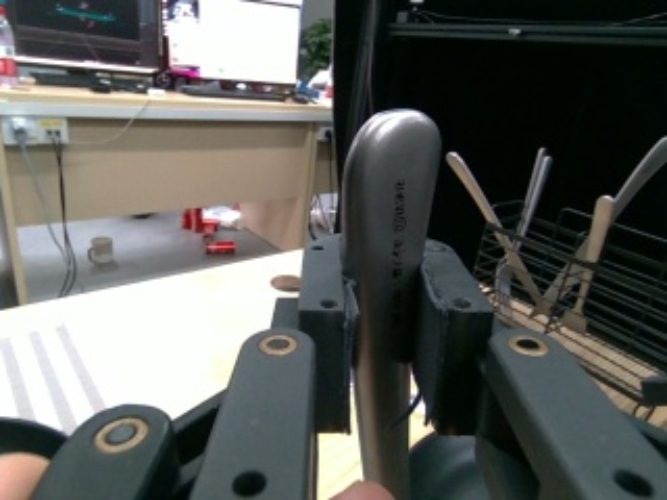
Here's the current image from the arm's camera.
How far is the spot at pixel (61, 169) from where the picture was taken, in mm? about 1439 mm
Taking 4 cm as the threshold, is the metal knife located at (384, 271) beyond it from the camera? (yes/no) yes
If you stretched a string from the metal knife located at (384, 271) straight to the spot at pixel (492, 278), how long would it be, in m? about 0.490 m
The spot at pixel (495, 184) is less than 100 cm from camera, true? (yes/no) no
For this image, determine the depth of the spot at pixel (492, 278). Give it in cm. about 54.3 cm
